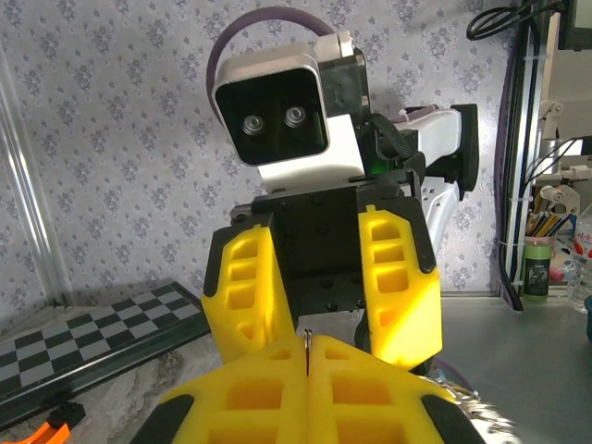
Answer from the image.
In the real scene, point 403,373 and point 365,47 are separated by 0.680 m, point to point.
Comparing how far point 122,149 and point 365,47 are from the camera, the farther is point 122,149.
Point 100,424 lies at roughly 0.489 m from the camera.
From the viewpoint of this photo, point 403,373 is 0.071 m away.
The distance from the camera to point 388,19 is 0.631 m.
